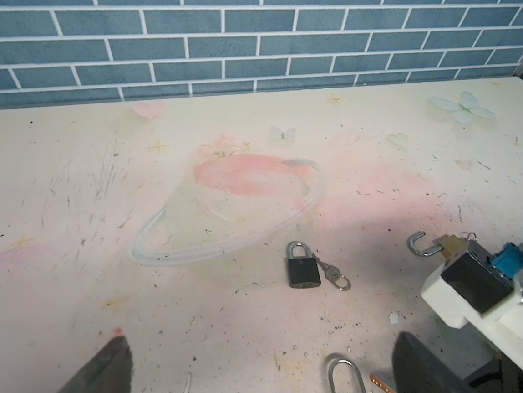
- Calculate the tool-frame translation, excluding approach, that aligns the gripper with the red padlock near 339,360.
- Right by 79mm, down by 193mm.
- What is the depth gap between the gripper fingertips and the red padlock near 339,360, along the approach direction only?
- 123mm.
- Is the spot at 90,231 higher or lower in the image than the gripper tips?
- Higher.
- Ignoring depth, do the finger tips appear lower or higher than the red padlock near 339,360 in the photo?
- Higher.
